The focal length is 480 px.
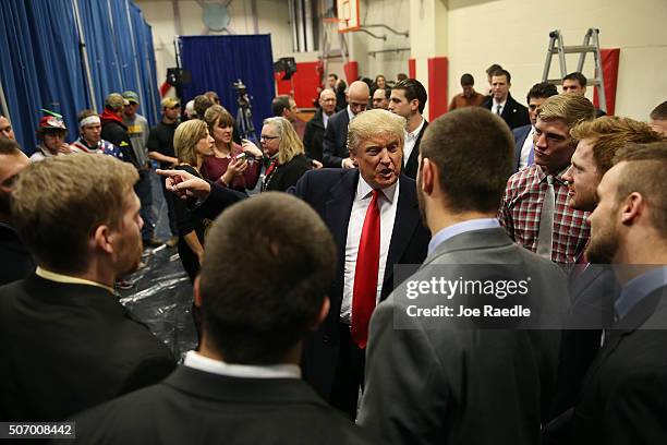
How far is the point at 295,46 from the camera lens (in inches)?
646

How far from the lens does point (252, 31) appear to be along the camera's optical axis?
16.3m

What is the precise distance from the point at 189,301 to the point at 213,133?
1406 millimetres

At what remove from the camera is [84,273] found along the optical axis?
1.01 meters

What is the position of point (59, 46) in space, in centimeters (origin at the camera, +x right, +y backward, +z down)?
(-244, -429, -157)

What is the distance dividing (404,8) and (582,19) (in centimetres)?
715

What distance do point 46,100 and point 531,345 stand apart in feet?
13.8

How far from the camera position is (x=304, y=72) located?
1565 cm

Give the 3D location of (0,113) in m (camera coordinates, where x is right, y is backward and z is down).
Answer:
(-2.23, -3.22, -0.73)

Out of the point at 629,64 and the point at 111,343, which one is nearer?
the point at 111,343

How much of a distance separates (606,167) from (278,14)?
16.7m

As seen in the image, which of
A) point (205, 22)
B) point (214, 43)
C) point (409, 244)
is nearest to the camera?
point (409, 244)

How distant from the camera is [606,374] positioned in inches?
38.8

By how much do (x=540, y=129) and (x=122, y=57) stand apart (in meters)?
7.63

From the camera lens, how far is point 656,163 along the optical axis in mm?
1146

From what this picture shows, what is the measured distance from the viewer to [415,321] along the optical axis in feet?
3.20

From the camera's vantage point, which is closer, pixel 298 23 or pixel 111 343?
pixel 111 343

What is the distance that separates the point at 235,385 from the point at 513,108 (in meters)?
4.72

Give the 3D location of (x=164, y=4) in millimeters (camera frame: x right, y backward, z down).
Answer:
(-5434, -15445, -6971)

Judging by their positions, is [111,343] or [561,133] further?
[561,133]

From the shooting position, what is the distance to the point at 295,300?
0.68 meters

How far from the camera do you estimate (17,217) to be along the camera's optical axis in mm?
977

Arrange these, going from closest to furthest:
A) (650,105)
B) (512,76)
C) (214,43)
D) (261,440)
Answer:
(261,440)
(650,105)
(512,76)
(214,43)
